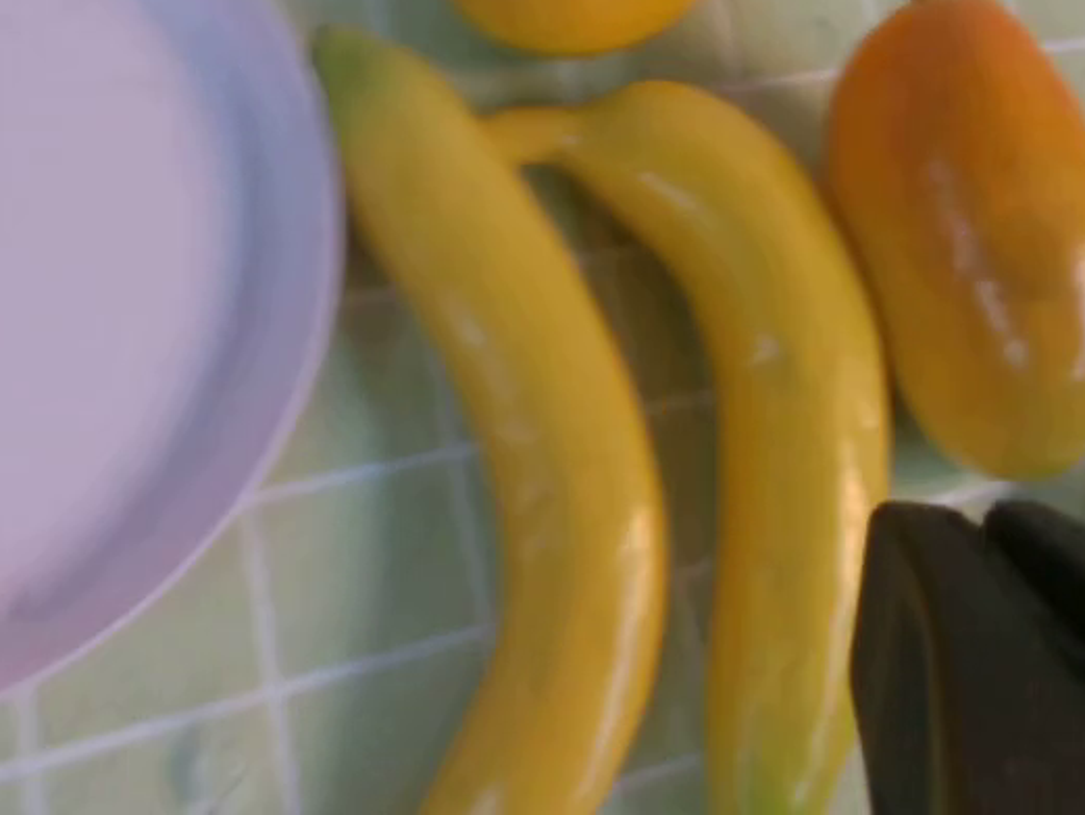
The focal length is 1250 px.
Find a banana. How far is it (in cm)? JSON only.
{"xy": [692, 174], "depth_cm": 29.2}
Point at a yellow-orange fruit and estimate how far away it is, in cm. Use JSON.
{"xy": [965, 178], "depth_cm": 28.3}
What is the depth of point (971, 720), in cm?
7.6
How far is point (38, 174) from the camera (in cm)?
28.1
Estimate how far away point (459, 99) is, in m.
0.291
